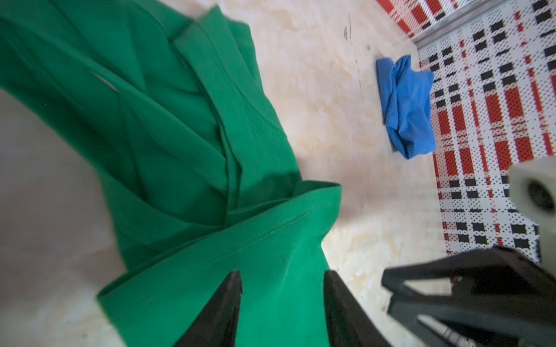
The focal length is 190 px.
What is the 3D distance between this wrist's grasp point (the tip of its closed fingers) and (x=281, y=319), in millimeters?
93

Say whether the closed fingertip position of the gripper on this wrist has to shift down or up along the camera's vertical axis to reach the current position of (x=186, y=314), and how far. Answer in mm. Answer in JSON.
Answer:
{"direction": "down", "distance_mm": 36}

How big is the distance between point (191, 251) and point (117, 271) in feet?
0.16

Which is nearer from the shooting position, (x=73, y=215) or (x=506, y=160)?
(x=73, y=215)

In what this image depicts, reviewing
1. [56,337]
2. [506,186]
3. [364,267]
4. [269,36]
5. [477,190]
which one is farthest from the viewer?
[477,190]

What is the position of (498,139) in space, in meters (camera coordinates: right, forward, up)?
(0.556, 0.497, 0.077)

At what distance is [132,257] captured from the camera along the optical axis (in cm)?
12.7

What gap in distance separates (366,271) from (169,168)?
0.29 meters

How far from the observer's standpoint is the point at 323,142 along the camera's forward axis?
266 millimetres

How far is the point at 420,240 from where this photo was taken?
419 millimetres

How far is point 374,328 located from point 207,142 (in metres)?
0.14

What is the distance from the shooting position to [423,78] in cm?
43.1

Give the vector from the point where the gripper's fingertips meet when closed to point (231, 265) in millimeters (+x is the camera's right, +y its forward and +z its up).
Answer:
(-33, 39, -9)

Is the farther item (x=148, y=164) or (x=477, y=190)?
(x=477, y=190)

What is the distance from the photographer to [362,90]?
0.35 m

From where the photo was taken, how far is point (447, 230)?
1.862ft

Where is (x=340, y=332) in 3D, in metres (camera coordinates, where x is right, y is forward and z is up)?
(0.022, 0.072, -0.056)

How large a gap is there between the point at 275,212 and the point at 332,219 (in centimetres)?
7.1

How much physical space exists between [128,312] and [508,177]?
0.75m

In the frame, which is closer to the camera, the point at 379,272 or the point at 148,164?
the point at 148,164

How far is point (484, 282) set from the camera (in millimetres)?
142

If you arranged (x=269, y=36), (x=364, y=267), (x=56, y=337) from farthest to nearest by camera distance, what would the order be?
(x=364, y=267)
(x=269, y=36)
(x=56, y=337)

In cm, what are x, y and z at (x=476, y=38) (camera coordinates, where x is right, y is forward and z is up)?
(53.9, 53.5, 34.3)

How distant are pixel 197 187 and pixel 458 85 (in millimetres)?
748

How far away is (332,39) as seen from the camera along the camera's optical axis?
0.32 metres

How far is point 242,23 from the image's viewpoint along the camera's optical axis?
189mm

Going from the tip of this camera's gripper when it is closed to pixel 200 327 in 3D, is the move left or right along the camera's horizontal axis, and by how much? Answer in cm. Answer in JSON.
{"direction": "left", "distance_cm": 2.4}
